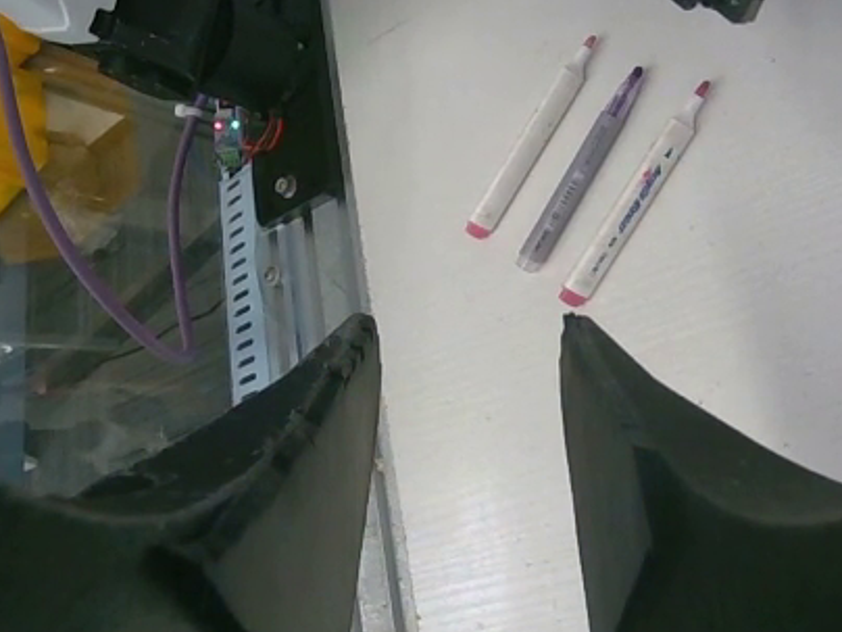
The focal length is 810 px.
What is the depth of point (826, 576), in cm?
4.5
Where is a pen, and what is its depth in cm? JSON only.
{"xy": [603, 136], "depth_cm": 36.3}
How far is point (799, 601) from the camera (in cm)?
4.9
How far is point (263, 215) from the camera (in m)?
0.504
